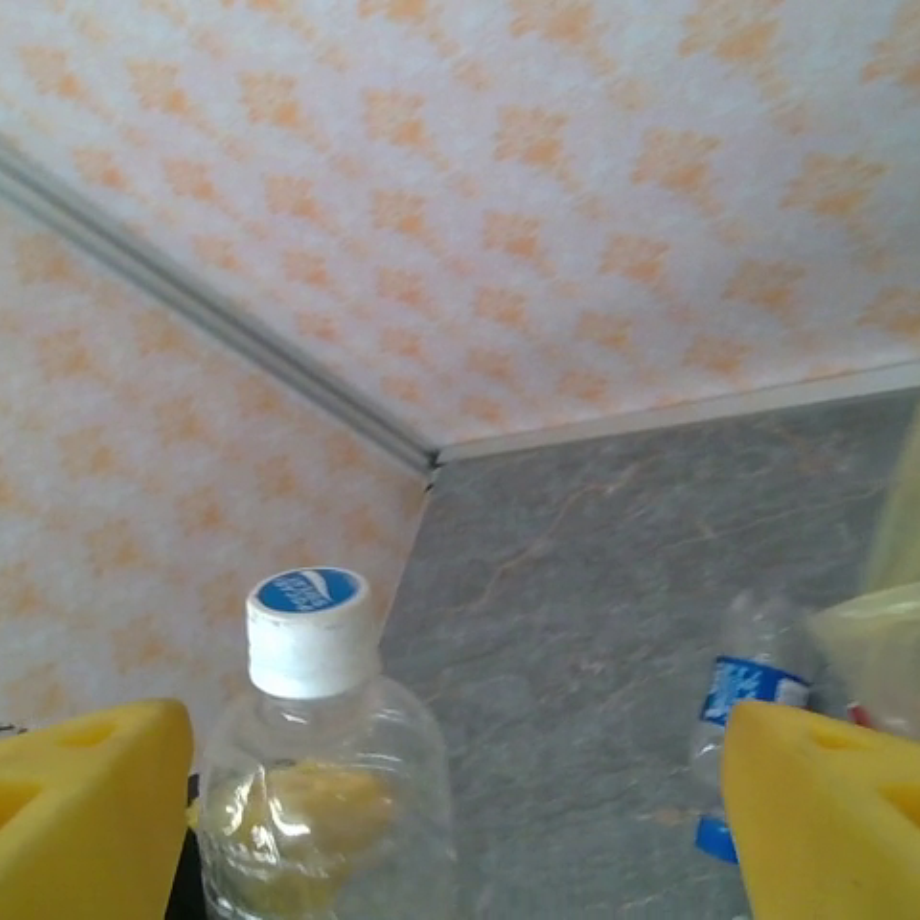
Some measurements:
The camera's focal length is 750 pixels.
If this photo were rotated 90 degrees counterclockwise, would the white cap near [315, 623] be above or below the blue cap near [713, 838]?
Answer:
below
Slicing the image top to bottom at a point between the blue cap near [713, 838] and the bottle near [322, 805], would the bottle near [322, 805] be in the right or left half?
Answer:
left
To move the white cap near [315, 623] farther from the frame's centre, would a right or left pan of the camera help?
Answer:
right
